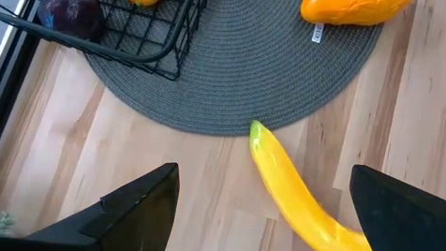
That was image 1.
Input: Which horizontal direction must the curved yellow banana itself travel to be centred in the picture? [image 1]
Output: left
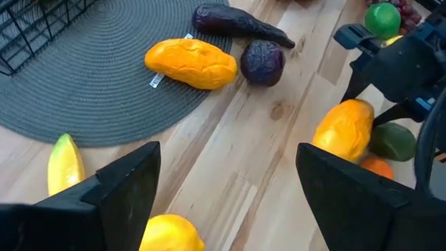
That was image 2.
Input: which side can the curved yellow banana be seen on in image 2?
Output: left
